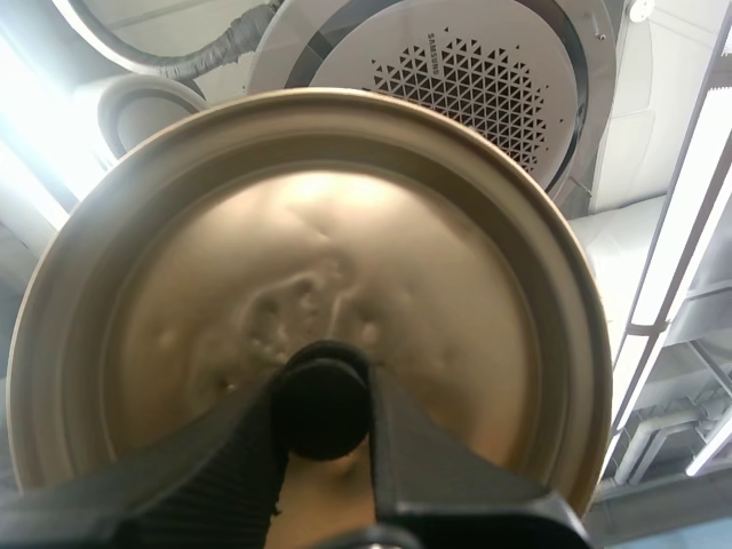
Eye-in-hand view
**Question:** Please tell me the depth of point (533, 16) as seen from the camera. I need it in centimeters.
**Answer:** I'd say 96.5cm.

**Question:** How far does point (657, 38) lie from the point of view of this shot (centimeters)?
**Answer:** Its depth is about 158.7cm.

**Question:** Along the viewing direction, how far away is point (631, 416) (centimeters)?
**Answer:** Looks like 402.8cm.

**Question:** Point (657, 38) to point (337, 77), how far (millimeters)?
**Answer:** The distance is about 1319mm.

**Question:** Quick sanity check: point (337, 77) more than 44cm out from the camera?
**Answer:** Yes

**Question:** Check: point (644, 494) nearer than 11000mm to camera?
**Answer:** Yes

